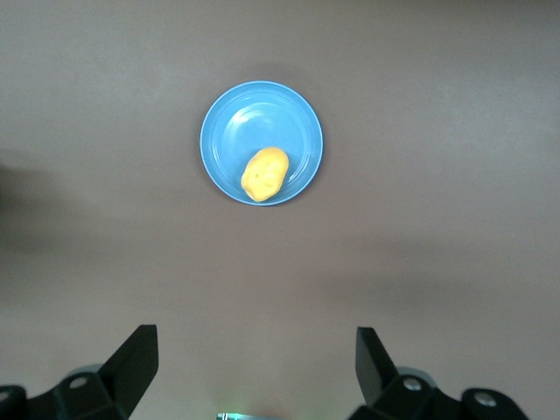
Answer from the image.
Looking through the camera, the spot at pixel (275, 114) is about 561 mm away.
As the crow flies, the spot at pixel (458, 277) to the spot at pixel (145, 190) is 589 mm.
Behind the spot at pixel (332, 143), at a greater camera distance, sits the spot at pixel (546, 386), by 89 mm.
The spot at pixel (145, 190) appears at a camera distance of 592 mm.
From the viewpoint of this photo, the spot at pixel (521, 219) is 601 mm away.
